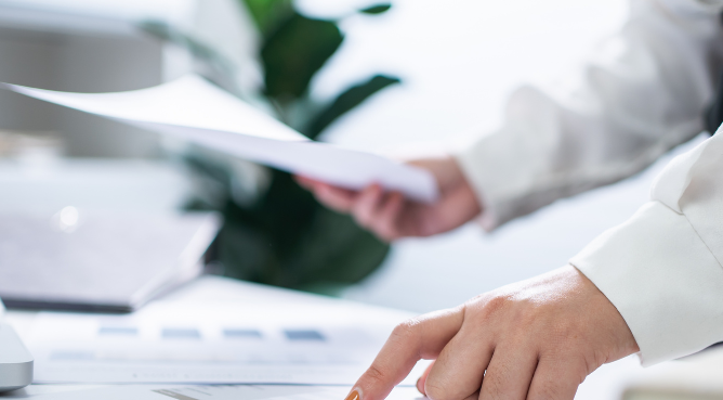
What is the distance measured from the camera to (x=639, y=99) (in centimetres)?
102

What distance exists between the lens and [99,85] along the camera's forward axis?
2772 mm

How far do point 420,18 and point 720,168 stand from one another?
191 cm

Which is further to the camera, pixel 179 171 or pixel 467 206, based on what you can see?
pixel 179 171

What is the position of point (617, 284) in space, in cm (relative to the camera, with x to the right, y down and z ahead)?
(15, 5, 52)

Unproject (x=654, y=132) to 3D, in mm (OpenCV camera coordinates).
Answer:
(337, -76, 1035)

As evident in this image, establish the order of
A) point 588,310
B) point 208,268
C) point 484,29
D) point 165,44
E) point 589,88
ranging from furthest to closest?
point 165,44
point 484,29
point 208,268
point 589,88
point 588,310

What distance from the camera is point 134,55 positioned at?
2.75 metres

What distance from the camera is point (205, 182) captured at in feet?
7.47

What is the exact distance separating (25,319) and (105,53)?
2.06 m

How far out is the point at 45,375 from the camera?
601 millimetres

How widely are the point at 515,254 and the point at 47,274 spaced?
1403 millimetres

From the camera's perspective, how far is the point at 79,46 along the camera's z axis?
9.17 ft

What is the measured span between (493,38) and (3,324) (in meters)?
1.72

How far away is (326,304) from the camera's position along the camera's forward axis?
1.06m

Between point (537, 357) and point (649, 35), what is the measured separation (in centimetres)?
62

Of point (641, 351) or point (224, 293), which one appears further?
point (224, 293)

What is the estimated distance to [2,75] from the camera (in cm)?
269

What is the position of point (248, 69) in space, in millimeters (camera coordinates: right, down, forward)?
(-350, -399, 2747)

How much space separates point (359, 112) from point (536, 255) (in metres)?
0.68

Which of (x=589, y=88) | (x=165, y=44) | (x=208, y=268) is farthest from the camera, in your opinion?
(x=165, y=44)

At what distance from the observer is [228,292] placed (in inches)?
42.9

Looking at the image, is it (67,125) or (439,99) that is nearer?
(439,99)
